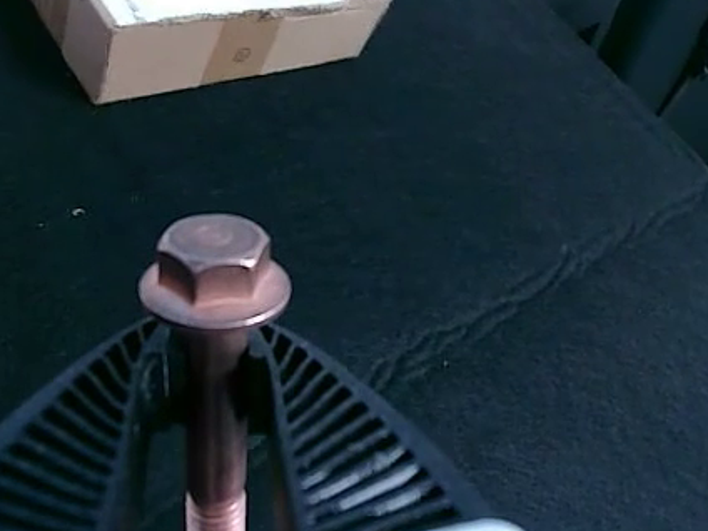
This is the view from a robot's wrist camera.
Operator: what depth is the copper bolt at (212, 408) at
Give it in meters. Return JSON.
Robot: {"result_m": 0.117}
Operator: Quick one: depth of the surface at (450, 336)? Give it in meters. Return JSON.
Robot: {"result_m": 0.382}
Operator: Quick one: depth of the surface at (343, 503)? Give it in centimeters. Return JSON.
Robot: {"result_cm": 8.7}
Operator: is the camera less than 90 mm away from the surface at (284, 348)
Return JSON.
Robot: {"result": false}
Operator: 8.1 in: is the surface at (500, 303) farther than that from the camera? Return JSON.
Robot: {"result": true}
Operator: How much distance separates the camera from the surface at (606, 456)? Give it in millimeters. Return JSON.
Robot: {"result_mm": 374}
